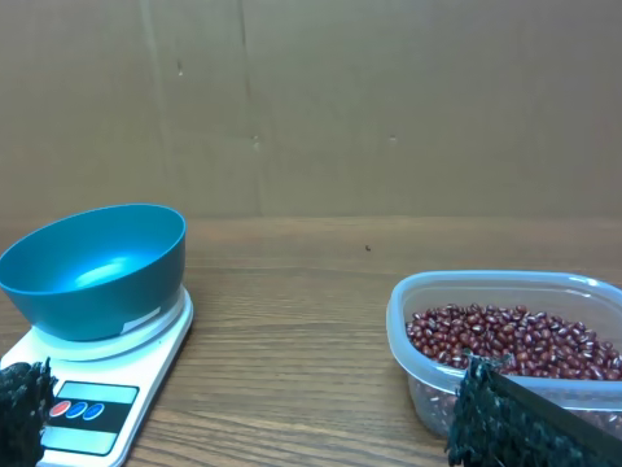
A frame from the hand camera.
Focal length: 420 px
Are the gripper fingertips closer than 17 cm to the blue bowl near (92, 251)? No
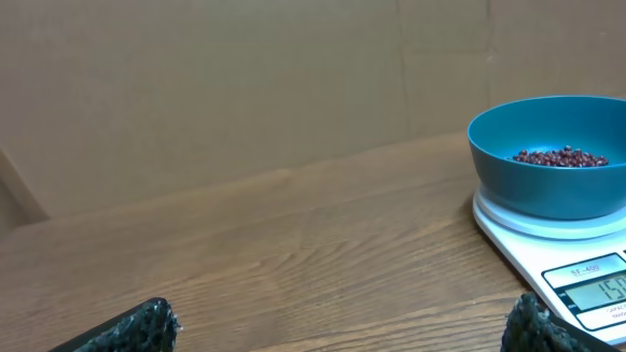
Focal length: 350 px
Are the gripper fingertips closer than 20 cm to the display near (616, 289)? No
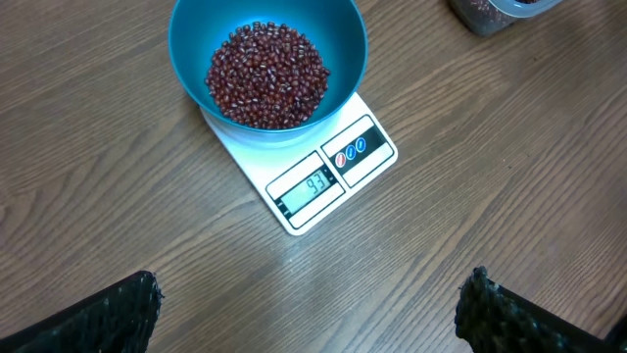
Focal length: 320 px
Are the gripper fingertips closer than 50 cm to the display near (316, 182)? Yes
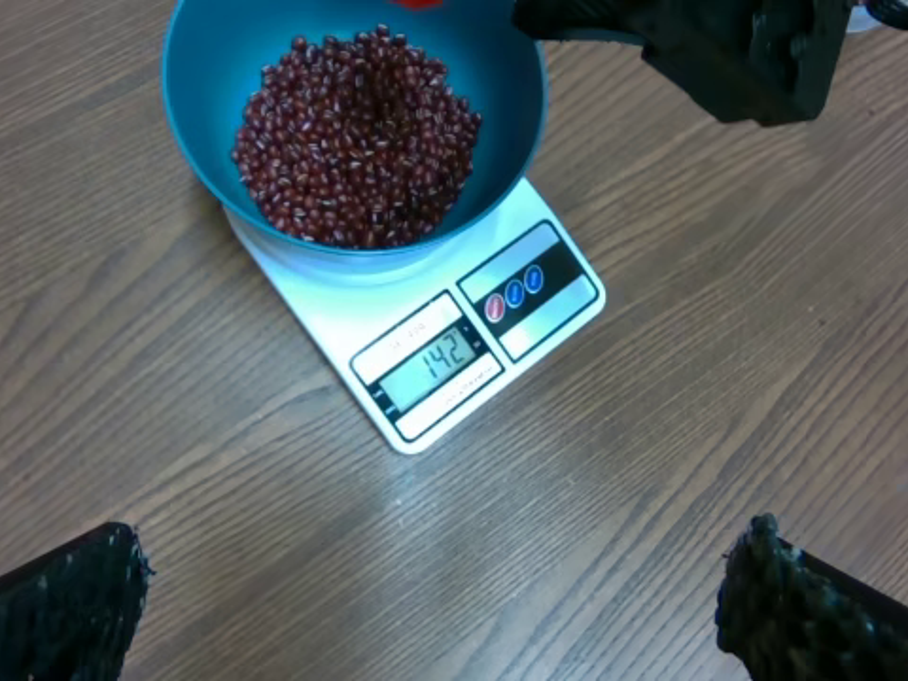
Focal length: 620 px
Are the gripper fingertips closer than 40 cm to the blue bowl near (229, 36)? Yes
